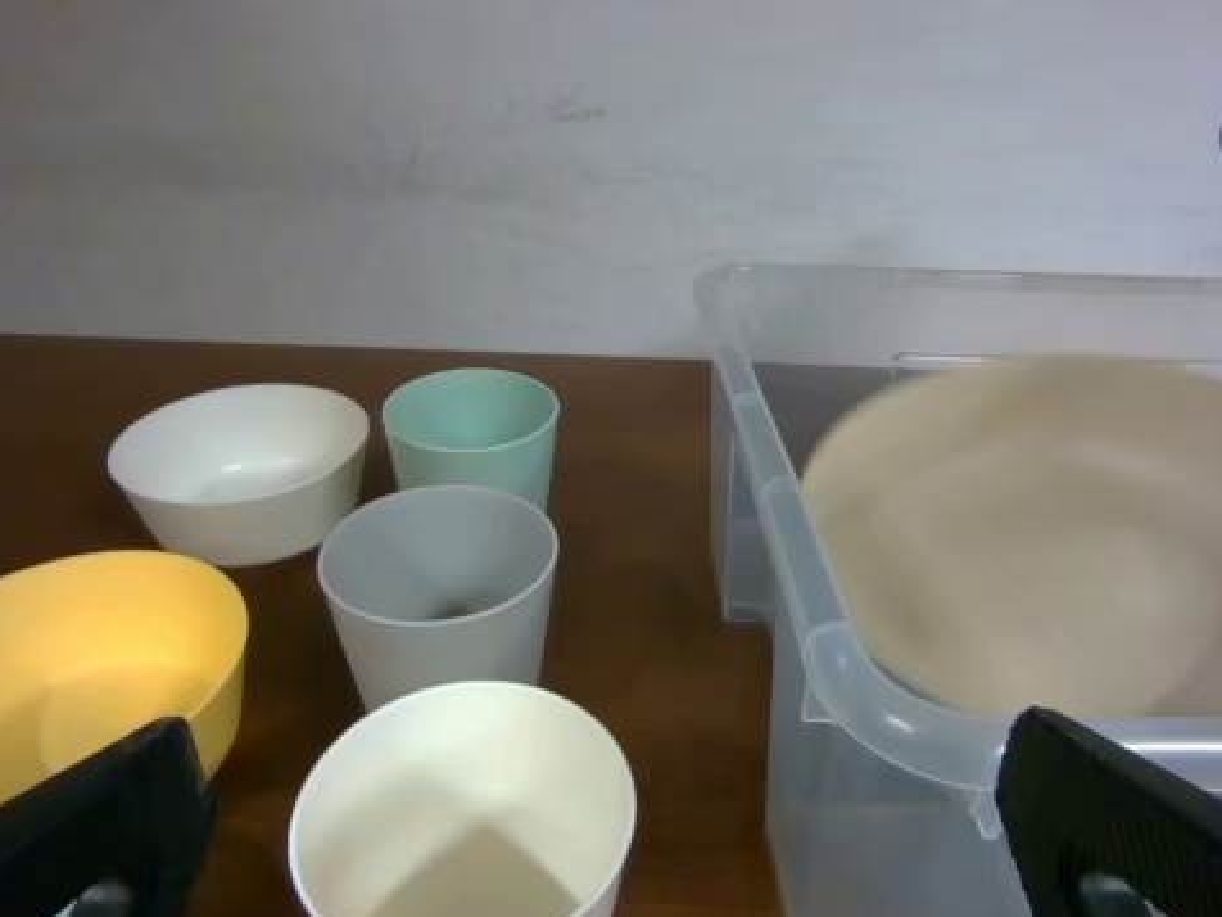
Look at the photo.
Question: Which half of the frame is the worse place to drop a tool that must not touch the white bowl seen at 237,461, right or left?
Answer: left

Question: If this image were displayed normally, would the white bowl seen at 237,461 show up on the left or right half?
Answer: left

